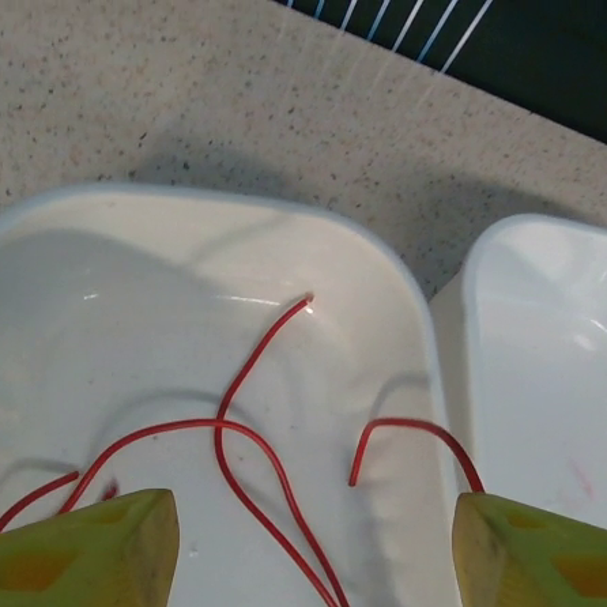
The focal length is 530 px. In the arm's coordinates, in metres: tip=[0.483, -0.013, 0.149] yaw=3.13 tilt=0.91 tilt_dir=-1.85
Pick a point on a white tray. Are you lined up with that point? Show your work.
White tray: pixel (589, 343)
Going straight down, the gripper lands at: (207, 534)
Offset right in the picture ~ 0.208 m
Offset up in the picture ~ 0.104 m
Picture right, in the arm's axes = (cos(yaw), sin(yaw)) = (cos(3.13), sin(3.13)) = (-1.000, 0.012)
Picture up, in the arm's axes = (-sin(yaw), cos(yaw)) = (-0.012, -1.000)
Move = offset right * picture right + offset up * picture up = 0.208 * (-1.000, 0.012) + 0.104 * (-0.012, -1.000) = (-0.209, -0.102) m
Target = tip + move = (0.483, -0.013) + (-0.209, -0.102) = (0.274, -0.115) m
Length of the move = sqrt((-0.209)**2 + (-0.102)**2) = 0.233 m
Lined up (within 0.02 m)? 0.233 >= 0.02, so no
